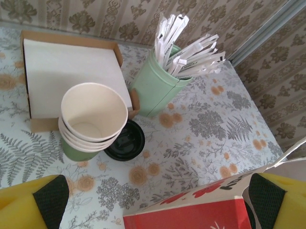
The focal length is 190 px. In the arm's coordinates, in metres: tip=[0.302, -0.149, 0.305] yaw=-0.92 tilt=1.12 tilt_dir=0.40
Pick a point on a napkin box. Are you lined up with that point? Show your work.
Napkin box: pixel (72, 62)
Spot straight below the gripper: (77, 224)
Error right in the image ≈ -0.086 m
Error up in the image ≈ 0.308 m
Image right, in the arm's axes = (cos(yaw), sin(yaw)) = (cos(-0.92), sin(-0.92)) = (0.606, -0.796)
Image up, in the arm's axes = (-sin(yaw), cos(yaw)) = (0.796, 0.606)
Move = error right × image right + error up × image up = -0.086 × (0.606, -0.796) + 0.308 × (0.796, 0.606) = (0.193, 0.255) m
Goal = tip + move = (0.302, -0.149) + (0.193, 0.255) = (0.495, 0.106) m
Distance to move = √(0.193² + 0.255²) = 0.320 m
Lined up (within 0.02 m)? 0.320 ≥ 0.02, so no
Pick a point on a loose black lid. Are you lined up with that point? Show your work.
Loose black lid: pixel (125, 140)
Spot straight below the gripper: (77, 224)
Error right in the image ≈ 0.062 m
Error up in the image ≈ 0.157 m
Image right, in the arm's axes = (cos(yaw), sin(yaw)) = (cos(-0.92), sin(-0.92)) = (0.606, -0.796)
Image up, in the arm's axes = (-sin(yaw), cos(yaw)) = (0.796, 0.606)
Move = error right × image right + error up × image up = 0.062 × (0.606, -0.796) + 0.157 × (0.796, 0.606) = (0.163, 0.046) m
Goal = tip + move = (0.302, -0.149) + (0.163, 0.046) = (0.465, -0.103) m
Distance to move = √(0.163² + 0.046²) = 0.169 m
Lined up (within 0.02 m)? 0.169 ≥ 0.02, so no
